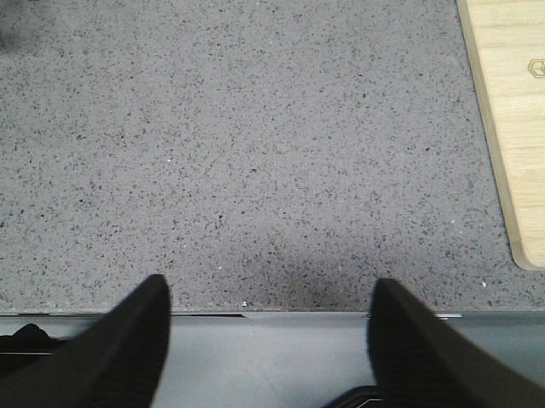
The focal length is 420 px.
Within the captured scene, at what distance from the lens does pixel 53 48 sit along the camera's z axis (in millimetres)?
351

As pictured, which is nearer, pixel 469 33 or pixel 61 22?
pixel 469 33

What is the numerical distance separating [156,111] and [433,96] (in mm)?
211

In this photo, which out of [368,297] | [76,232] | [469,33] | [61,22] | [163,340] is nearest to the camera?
[163,340]

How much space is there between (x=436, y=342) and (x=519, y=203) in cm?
22.4

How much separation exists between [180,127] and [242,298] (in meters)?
0.136

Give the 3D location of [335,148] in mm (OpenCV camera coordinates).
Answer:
(46, -29, 309)

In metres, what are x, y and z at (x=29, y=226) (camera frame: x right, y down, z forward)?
(-0.173, 0.028, 0.302)

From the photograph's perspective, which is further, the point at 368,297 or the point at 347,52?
the point at 347,52

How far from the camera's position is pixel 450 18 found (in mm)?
340

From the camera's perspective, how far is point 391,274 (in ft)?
0.912

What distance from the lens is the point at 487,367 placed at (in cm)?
7.6

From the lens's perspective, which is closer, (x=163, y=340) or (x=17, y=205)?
(x=163, y=340)

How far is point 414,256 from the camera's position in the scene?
28.1 cm

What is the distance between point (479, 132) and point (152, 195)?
0.241m

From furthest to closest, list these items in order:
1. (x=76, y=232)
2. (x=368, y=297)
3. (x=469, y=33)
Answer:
(x=469, y=33), (x=76, y=232), (x=368, y=297)

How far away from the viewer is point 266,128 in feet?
1.040

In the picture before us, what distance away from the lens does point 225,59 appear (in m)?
0.339

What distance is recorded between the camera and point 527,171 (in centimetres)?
27.6

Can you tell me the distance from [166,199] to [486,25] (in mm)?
269

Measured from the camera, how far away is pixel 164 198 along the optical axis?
0.303m

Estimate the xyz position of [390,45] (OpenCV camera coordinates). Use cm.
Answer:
(9.3, -11.2, 33.5)

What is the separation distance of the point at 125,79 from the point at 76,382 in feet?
1.000
